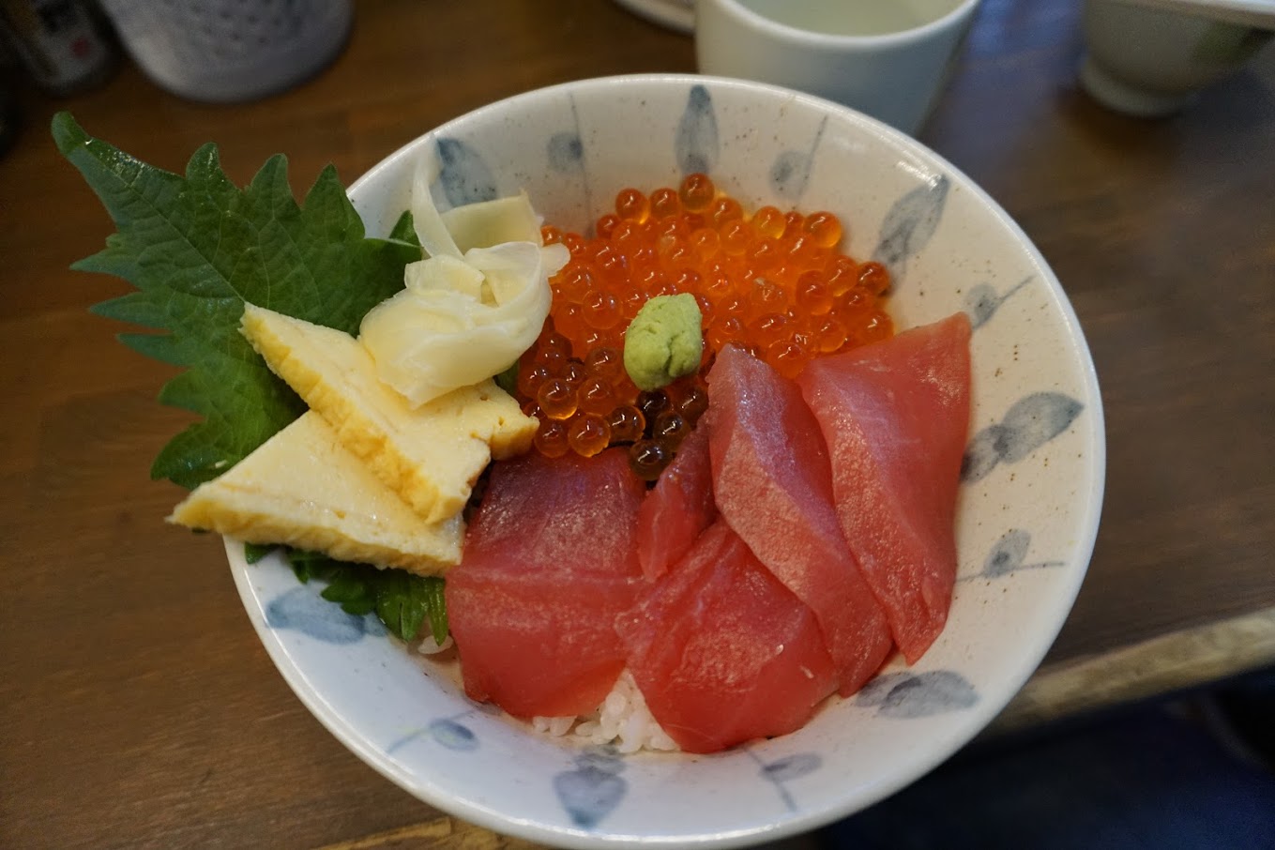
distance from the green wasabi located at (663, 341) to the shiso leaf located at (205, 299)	9 cm.
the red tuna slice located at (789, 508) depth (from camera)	18 cm.
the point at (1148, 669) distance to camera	22 cm.
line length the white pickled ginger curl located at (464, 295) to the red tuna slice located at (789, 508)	8 cm.
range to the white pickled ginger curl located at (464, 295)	20 cm.
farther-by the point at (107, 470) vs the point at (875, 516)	7 cm.
